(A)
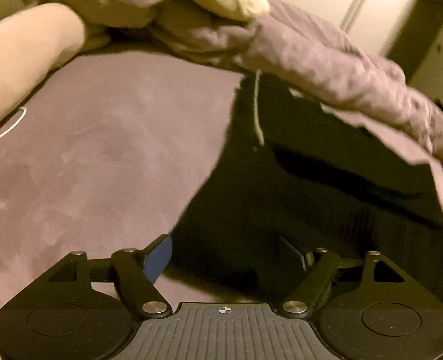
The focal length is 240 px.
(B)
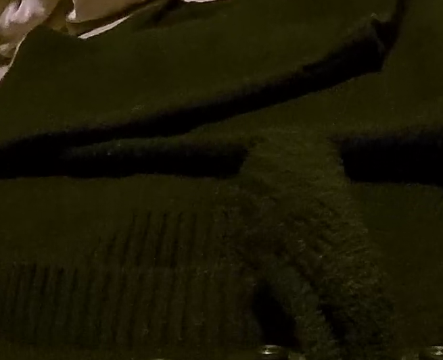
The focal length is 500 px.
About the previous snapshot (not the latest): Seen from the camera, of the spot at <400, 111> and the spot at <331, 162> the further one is the spot at <400, 111>.
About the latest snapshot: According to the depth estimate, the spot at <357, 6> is 11.6 inches from the camera.
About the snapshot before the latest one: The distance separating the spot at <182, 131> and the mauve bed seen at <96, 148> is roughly 4.6 inches.
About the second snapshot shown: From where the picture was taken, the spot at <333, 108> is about 9.6 inches away.
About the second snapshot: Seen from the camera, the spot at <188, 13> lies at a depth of 18.9 inches.
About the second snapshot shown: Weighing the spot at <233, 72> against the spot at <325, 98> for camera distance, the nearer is the spot at <325, 98>.
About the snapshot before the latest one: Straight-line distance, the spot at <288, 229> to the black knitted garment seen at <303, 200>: 2.1 inches.
